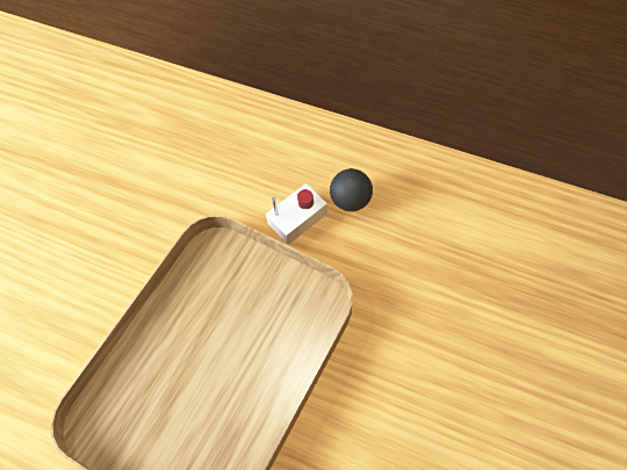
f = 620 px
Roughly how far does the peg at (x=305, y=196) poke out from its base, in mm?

17mm

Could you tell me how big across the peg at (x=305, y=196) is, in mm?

21mm

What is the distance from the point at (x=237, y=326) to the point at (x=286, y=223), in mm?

141mm

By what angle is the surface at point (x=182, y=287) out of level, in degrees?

0°

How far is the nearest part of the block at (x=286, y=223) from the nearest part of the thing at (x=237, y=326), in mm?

13mm

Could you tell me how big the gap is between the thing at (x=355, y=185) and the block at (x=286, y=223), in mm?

9mm

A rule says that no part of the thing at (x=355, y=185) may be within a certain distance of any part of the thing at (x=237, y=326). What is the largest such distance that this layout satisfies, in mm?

81mm

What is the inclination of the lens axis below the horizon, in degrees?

63°

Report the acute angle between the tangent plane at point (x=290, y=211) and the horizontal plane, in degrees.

0°

